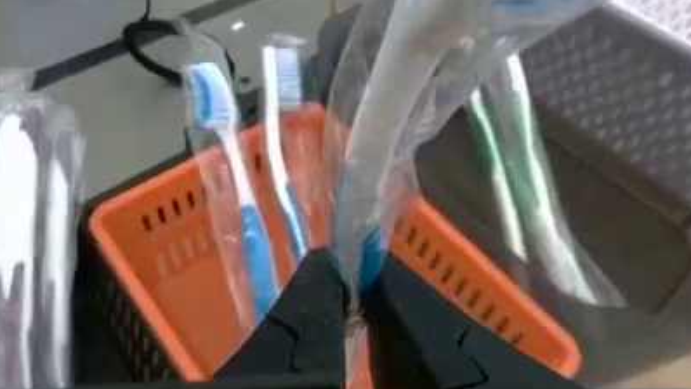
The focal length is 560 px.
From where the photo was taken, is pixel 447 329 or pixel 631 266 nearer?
pixel 447 329

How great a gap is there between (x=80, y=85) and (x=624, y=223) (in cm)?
146.7

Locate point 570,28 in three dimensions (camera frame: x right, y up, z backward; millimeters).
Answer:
(118, 88, -303)

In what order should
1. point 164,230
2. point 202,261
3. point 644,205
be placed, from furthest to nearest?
point 644,205 > point 202,261 > point 164,230

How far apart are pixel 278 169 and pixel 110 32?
1.596 metres

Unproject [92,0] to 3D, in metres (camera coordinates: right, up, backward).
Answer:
(-0.796, 0.610, -1.685)

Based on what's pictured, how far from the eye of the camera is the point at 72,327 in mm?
188

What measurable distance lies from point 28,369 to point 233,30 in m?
1.598

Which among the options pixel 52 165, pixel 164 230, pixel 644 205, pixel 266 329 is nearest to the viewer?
pixel 266 329

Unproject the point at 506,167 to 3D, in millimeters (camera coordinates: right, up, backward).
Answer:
(76, 13, -274)

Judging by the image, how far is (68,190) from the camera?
0.659 ft

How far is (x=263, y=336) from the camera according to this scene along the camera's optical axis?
2.81 inches

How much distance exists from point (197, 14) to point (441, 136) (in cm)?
154.9

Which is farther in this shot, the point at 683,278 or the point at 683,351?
the point at 683,278

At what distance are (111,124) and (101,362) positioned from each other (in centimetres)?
128.2

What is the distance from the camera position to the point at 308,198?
239 mm

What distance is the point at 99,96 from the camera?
56.67 inches

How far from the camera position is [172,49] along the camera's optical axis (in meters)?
1.499

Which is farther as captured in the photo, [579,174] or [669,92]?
[579,174]

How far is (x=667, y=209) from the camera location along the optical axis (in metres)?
0.313

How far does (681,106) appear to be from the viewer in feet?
0.928

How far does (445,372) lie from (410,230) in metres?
0.172

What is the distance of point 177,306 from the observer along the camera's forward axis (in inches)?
9.61
